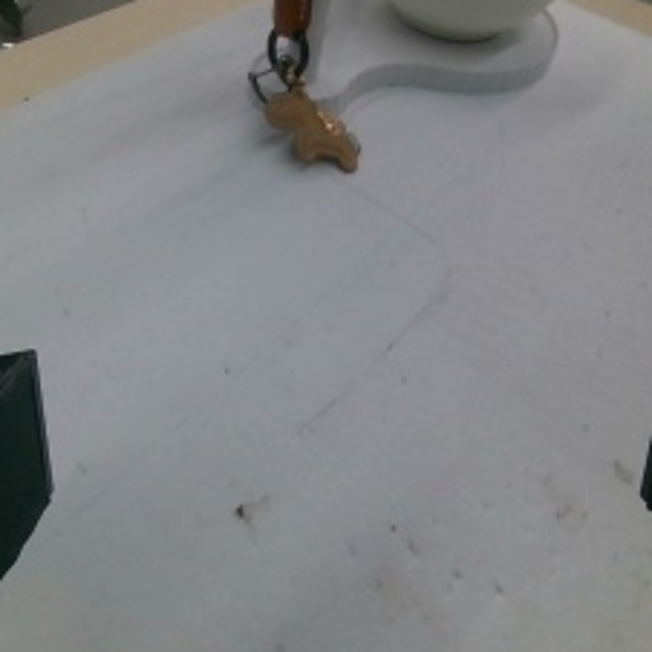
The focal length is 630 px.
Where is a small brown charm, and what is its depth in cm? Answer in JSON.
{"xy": [321, 137], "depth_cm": 32.6}
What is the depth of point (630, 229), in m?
0.328
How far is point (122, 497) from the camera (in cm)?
20.9
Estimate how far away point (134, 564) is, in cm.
19.7
